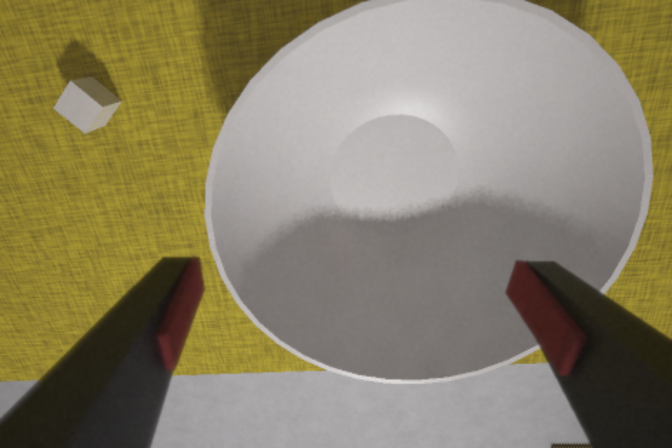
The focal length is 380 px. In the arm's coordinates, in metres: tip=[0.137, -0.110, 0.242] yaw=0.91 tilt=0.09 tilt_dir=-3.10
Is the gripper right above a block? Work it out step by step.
Block: at (87, 104)
Spot straight below the gripper: (342, 119)
Offset right in the image ≈ -0.144 m
Offset up in the image ≈ 0.008 m
Image right, in the arm's axes = (cos(yaw), sin(yaw)) = (cos(0.91), sin(0.91)) = (0.614, 0.790)
Image up, in the arm's axes = (-sin(yaw), cos(yaw)) = (-0.790, 0.614)
Move = offset right × image right + offset up × image up = -0.144 × (0.614, 0.790) + 0.008 × (-0.790, 0.614) = (-0.095, -0.109) m
Goal = tip + move = (0.137, -0.110) + (-0.095, -0.109) = (0.042, -0.219) m
Distance to move = √((-0.095)² + (-0.109)²) = 0.145 m
Lined up (within 0.02 m)? 0.145 ≥ 0.02, so no
